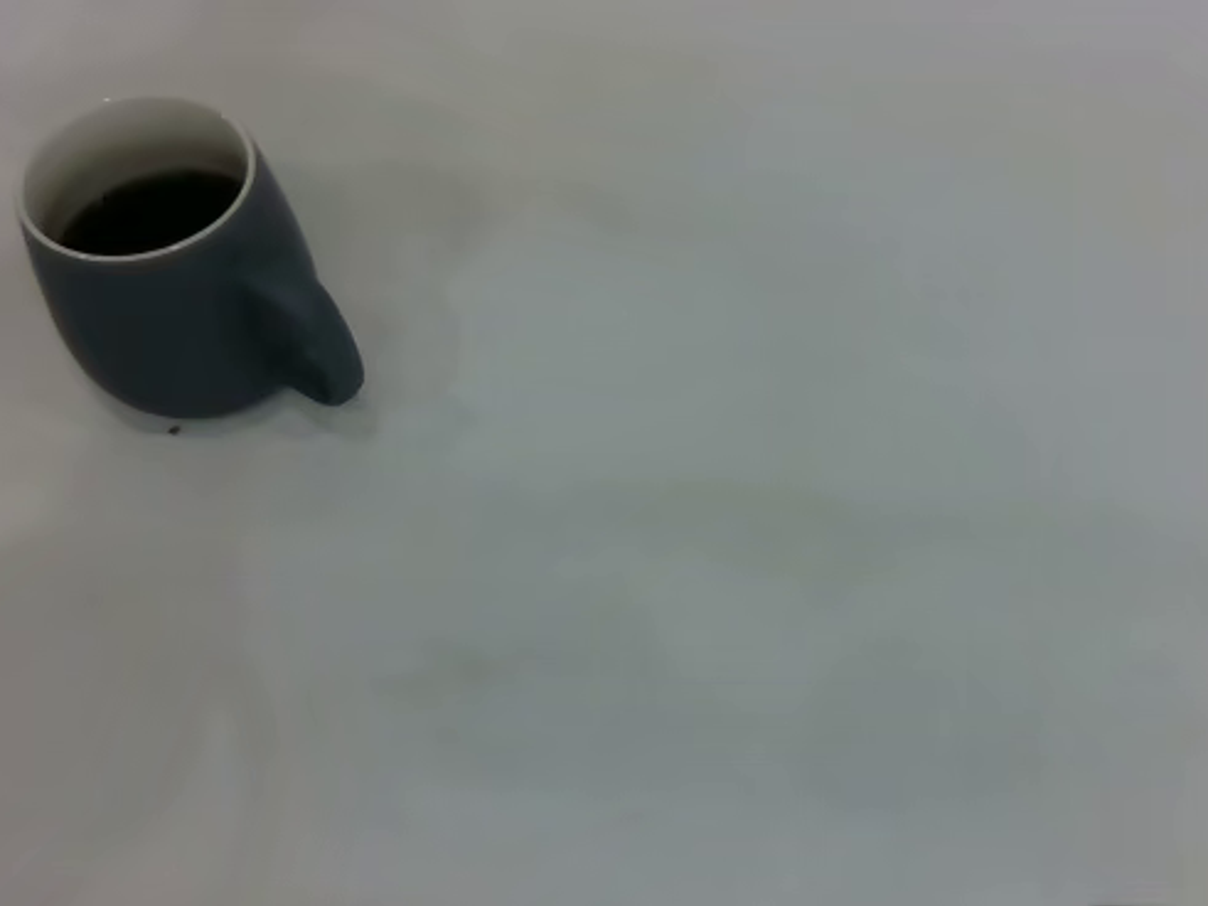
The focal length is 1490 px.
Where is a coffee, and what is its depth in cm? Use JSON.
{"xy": [143, 215], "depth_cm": 56.7}
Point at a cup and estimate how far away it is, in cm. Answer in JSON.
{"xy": [188, 296], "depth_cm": 52.7}
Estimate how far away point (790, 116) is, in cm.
66.2
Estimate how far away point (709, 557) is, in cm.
55.0
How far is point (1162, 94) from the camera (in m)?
0.671
